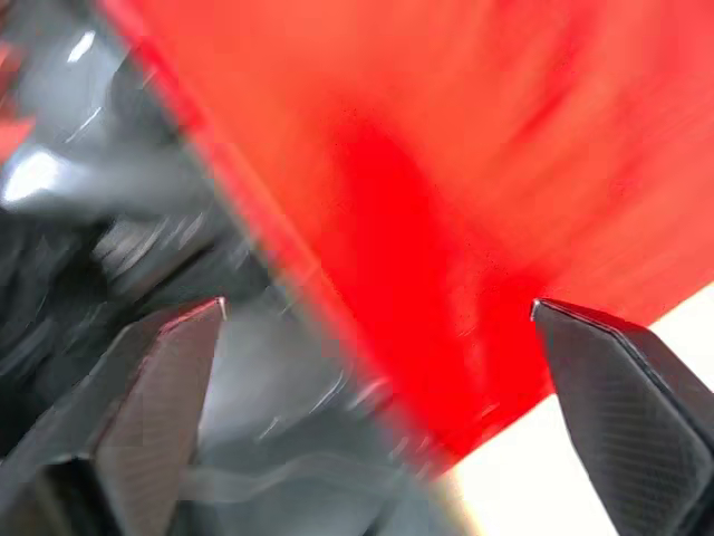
(1) 30 cm: is the point at (577, 92) farther than that from the camera? (yes/no)
Solution: No.
(2) What's nearer the camera in this picture, the point at (668, 390) or the point at (567, 89)?
Solution: The point at (668, 390).
(3) Please report the distance between the lens and the point at (144, 429).
Solution: Roughly 6.2 cm.
(4) From the camera's point of view, which is nearer: the point at (203, 383) or the point at (92, 390)?
Solution: The point at (92, 390).
